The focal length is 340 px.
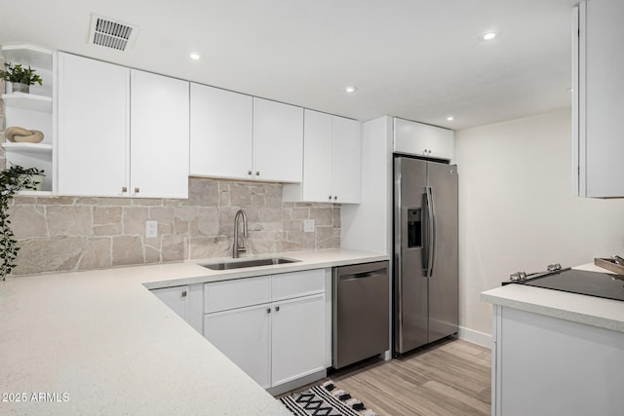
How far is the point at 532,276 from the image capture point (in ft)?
6.82

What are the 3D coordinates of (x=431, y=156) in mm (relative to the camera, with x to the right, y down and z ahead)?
(1262, -546, 3621)

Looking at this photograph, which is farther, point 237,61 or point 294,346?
point 294,346

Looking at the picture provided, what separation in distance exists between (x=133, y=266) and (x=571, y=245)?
142 inches

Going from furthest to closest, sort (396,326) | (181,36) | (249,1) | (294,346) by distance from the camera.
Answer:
(396,326) → (294,346) → (181,36) → (249,1)

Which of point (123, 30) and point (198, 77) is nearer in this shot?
point (123, 30)

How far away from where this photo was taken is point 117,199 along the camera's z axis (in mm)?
2467

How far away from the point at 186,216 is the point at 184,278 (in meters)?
0.78

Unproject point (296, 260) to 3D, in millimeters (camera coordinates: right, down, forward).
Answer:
(-128, 444, 2893)

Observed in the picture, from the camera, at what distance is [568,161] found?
9.94 ft

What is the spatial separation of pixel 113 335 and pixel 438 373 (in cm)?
269

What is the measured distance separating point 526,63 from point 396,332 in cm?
241

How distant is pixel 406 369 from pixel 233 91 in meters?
2.76

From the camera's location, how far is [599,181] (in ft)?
4.86

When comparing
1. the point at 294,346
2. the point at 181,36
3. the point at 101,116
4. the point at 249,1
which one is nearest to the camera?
the point at 249,1

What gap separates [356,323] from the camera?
115 inches

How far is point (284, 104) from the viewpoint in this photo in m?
2.96

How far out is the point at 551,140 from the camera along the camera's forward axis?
10.3 feet

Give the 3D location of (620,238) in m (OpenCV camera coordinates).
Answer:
(2.43, 0.24, 2.70)

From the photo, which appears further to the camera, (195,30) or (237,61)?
(237,61)

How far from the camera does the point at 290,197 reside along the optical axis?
3223 mm

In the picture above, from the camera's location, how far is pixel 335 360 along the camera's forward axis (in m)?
2.81

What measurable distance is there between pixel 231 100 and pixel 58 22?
3.76 ft
